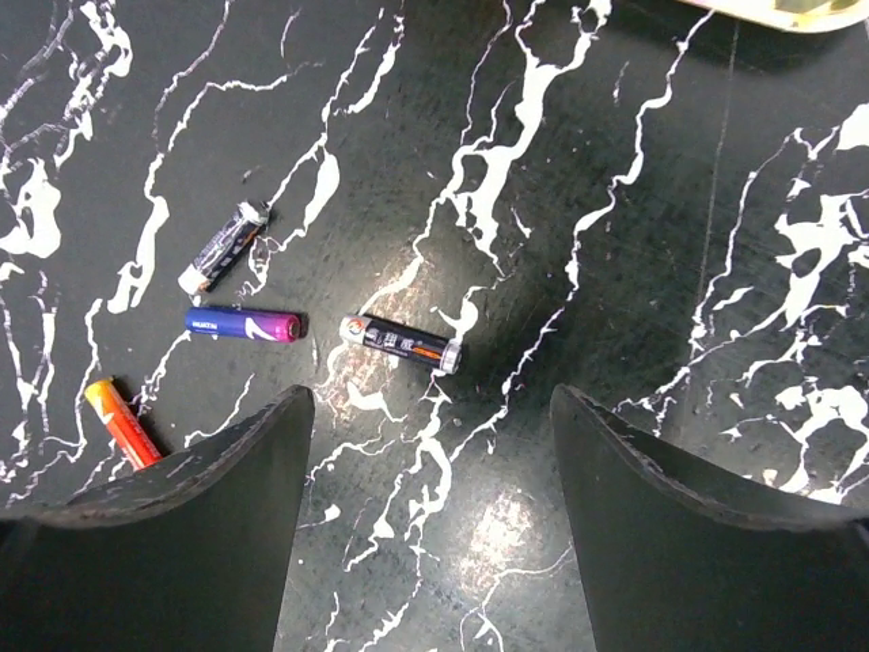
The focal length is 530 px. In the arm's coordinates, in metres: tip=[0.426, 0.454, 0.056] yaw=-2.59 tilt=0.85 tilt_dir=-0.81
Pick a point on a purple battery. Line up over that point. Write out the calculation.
Purple battery: pixel (254, 325)
Going straight down, the gripper lands at: (461, 381)
Offset right in the image: about -0.074 m
Offset up in the image: about 0.021 m
Image right, in the arm's axes = (cos(yaw), sin(yaw)) = (cos(-2.59), sin(-2.59)) = (-0.852, -0.524)
Image up, in the arm's axes = (-sin(yaw), cos(yaw)) = (0.524, -0.852)
Move = offset right * image right + offset up * image up = -0.074 * (-0.852, -0.524) + 0.021 * (0.524, -0.852) = (0.074, 0.021) m
Target = tip + move = (0.426, 0.454) + (0.074, 0.021) = (0.500, 0.475) m
Distance to move = sqrt(0.074^2 + 0.021^2) = 0.077 m
Lined up to begin with (within 0.02 m)? 0.077 >= 0.02, so no
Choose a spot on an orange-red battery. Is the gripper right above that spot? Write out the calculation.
Orange-red battery: pixel (101, 394)
Going straight down, the gripper lands at: (461, 381)
Offset right in the image: about -0.146 m
Offset up in the image: about -0.006 m
Image right, in the arm's axes = (cos(yaw), sin(yaw)) = (cos(-2.59), sin(-2.59)) = (-0.852, -0.524)
Image up, in the arm's axes = (-sin(yaw), cos(yaw)) = (0.524, -0.852)
Move = offset right * image right + offset up * image up = -0.146 * (-0.852, -0.524) + (-0.006) * (0.524, -0.852) = (0.121, 0.082) m
Target = tip + move = (0.426, 0.454) + (0.121, 0.082) = (0.547, 0.536) m
Distance to move = sqrt(0.121^2 + 0.082^2) = 0.146 m
Lined up (within 0.02 m)? 0.146 >= 0.02, so no
